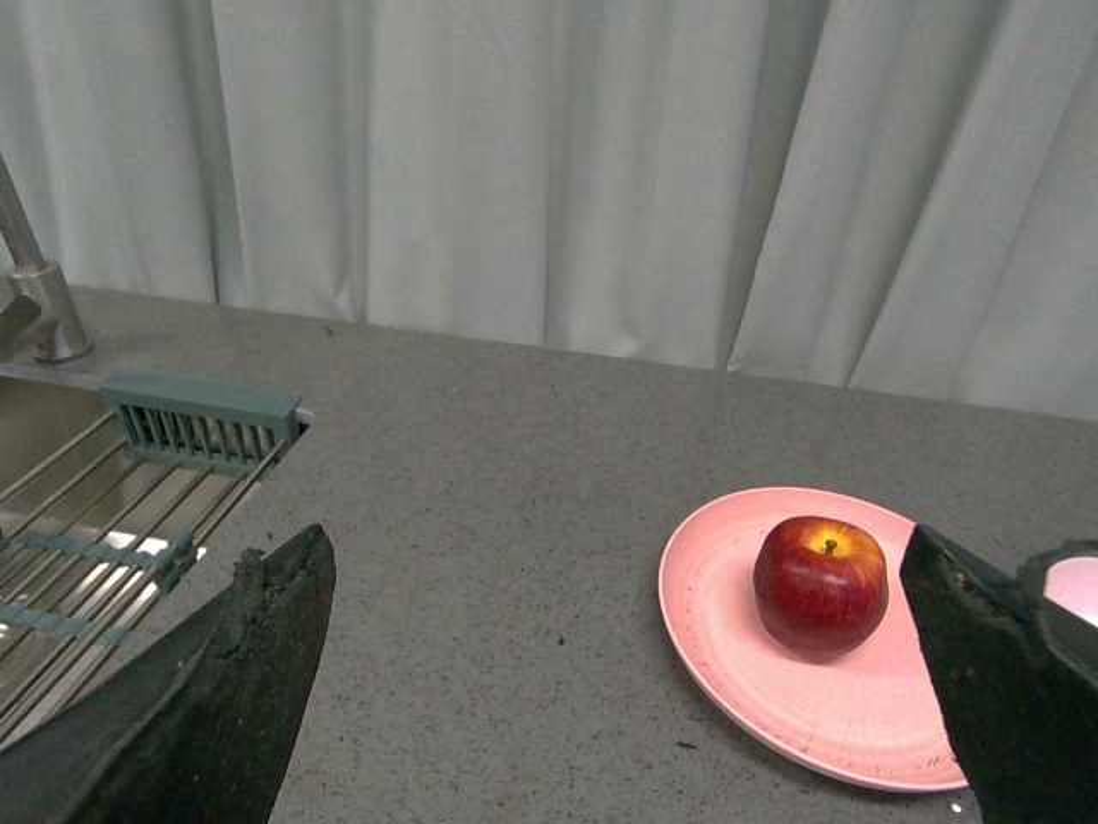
Would a rightward swipe starting at the faucet, as seen by the camera, head toward the apple?
1. no
2. yes
-> 2
Reading the image from left to right, which do you come to first, the faucet or the apple?
1. the faucet
2. the apple
-> 1
Does the faucet fail to be nearer the camera than the apple?
1. no
2. yes
-> 2
Suppose the lens is sharp at the distance of the faucet. Is the apple blurry from being in front of the focus or behind the focus?
1. in front of the focus
2. behind the focus
-> 1
Treating the image as a 2D array with row 0 at the bottom, is the faucet in a lower-numbered row than the apple?
1. yes
2. no
-> 2
